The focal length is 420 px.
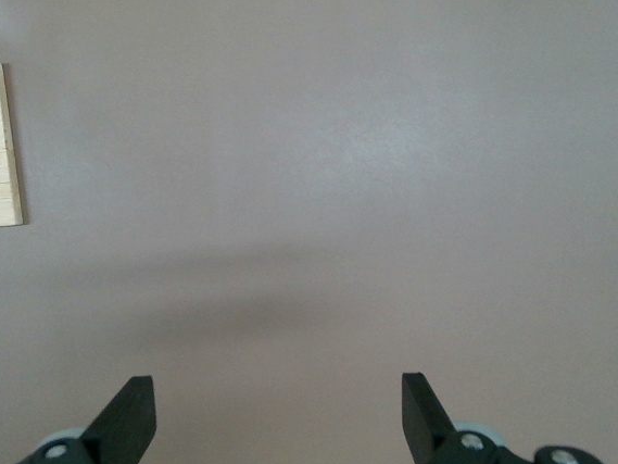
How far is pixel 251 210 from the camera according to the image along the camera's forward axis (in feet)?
2.051

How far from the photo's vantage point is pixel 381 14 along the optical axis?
0.592 metres

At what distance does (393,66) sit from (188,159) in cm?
32.8

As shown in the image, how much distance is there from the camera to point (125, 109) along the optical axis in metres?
0.613

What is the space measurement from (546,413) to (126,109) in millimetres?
787

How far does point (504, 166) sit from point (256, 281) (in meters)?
0.403

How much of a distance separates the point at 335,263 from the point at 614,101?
0.466m

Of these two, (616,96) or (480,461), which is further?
(616,96)

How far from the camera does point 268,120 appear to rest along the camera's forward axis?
61.1 centimetres

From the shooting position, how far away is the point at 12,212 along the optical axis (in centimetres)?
61.3

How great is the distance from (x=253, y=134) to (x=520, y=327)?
19.48 inches

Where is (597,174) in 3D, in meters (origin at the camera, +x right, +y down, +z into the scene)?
(0.423, -0.084, 0.610)

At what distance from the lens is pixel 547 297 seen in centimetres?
63.0

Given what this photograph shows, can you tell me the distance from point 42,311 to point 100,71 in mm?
377

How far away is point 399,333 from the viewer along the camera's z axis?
25.20 inches

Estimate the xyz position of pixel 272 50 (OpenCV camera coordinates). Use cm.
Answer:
(-5.3, -26.2, 60.1)

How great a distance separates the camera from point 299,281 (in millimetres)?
635

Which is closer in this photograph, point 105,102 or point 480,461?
point 480,461

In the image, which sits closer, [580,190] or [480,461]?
[480,461]

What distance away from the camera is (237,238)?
0.630 metres

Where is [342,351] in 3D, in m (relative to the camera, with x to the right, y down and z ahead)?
(0.051, 0.182, 0.645)
